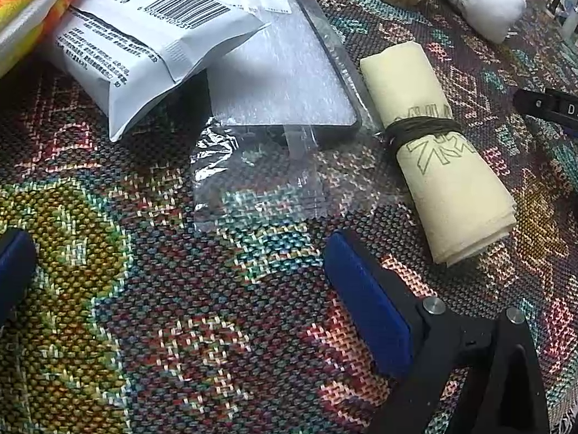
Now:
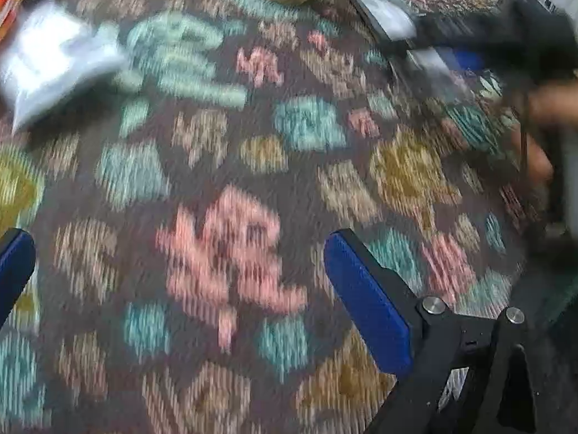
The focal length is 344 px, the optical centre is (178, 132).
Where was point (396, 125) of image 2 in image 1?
[521, 164]
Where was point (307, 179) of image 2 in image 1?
hidden
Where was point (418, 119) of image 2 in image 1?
[534, 158]
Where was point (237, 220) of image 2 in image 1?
hidden
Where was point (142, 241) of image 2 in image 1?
[288, 338]
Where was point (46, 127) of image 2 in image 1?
[129, 148]
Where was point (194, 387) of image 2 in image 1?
out of view
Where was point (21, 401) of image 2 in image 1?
out of view
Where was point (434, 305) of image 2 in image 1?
on the gripper
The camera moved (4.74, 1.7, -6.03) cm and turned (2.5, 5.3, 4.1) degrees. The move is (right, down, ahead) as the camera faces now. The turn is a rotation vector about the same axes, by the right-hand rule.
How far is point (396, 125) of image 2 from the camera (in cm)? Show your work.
Match in image 1: (521, 164)
Lens distortion: too large to triangulate
Depth by eye ≈ 21.0 cm
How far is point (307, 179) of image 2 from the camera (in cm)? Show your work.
Match in image 1: hidden, so can't triangulate
Depth by eye ≈ 17.8 cm
